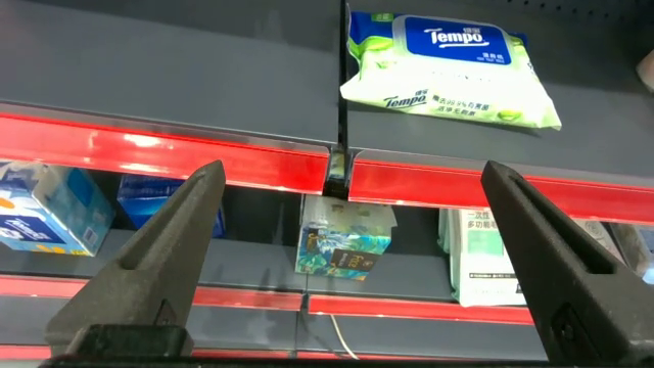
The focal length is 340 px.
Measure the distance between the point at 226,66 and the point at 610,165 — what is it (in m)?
0.370

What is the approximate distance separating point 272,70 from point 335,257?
32.0cm

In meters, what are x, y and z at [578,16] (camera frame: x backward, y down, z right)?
(-0.455, -0.227, 0.345)

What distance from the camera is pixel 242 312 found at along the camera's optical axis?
876mm

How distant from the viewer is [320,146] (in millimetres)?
278

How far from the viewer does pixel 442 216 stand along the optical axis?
0.668 metres

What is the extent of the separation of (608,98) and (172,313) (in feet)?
1.547

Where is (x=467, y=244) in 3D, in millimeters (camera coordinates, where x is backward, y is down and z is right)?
(-606, 110, 257)

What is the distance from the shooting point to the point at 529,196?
10.2 centimetres

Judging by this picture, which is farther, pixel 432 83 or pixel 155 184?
pixel 155 184

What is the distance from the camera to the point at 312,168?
28.3cm

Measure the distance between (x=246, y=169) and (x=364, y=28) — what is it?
0.571 feet

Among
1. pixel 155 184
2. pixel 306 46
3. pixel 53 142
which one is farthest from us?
pixel 155 184

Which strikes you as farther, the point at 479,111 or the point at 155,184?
the point at 155,184

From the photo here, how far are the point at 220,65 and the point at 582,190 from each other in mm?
354

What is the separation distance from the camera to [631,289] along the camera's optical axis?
7.1cm

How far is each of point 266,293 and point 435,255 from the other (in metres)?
0.337

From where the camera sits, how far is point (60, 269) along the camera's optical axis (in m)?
0.555

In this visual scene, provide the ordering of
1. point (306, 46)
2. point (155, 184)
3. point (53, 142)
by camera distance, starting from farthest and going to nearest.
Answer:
point (155, 184)
point (306, 46)
point (53, 142)

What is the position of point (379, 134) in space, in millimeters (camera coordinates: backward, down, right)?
(-295, -43, 48)

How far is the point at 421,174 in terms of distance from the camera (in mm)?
295

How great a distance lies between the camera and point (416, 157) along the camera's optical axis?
11.38 inches

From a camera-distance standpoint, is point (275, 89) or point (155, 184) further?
point (155, 184)
